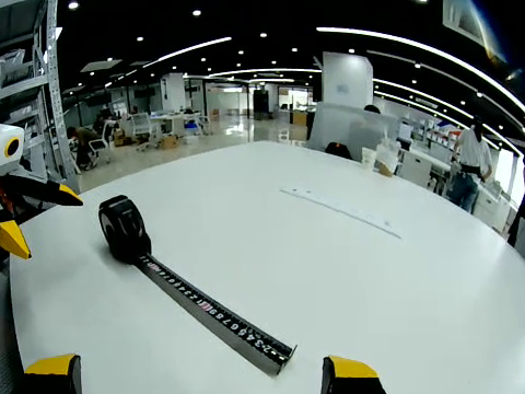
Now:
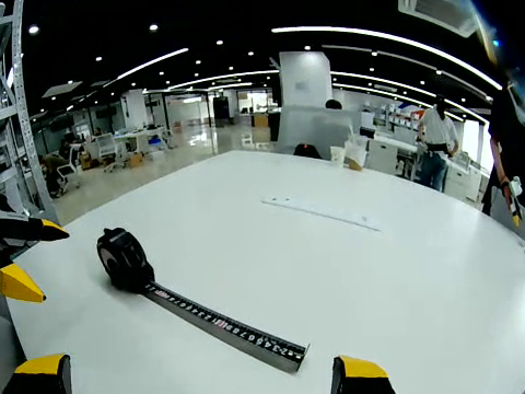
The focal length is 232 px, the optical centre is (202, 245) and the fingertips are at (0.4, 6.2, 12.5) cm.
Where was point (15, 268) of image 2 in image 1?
[13, 224]
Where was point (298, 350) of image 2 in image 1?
[283, 350]
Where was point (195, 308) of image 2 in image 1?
[183, 285]
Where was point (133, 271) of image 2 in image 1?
[129, 240]
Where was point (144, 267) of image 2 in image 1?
[142, 237]
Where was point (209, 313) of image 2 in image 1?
[196, 293]
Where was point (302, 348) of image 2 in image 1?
[288, 349]
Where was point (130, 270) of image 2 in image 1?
[126, 239]
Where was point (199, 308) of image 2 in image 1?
[187, 286]
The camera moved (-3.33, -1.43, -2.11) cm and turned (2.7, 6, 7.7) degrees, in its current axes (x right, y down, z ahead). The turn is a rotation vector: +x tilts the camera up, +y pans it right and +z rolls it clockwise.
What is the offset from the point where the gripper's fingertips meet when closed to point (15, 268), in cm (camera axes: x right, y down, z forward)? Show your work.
Match in image 1: (13, 224)
Lens distortion: too large to triangulate
Depth by eye ≈ 15.5 cm
Right of the camera ≈ -16.4 cm
Down from the camera ≈ 2.0 cm
From the fingertips = (right, down, depth) - fingertips = (-16.4, 2.0, 15.5) - (0.4, 6.2, 12.5) = (-16.8, -4.2, 3.0) cm
Is that point where the fingertips would close? no
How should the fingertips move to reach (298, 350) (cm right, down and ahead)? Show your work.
Match in image 1: (283, 350)
Lens distortion: too large to triangulate
Depth by eye ≈ 20.8 cm
Right of the camera ≈ 10.0 cm
Down from the camera ≈ 10.9 cm
From the fingertips = (right, down, depth) - fingertips = (10.0, 10.9, 20.8) - (0.4, 6.2, 12.5) = (9.6, 4.7, 8.3) cm
Is that point where the fingertips would close? no
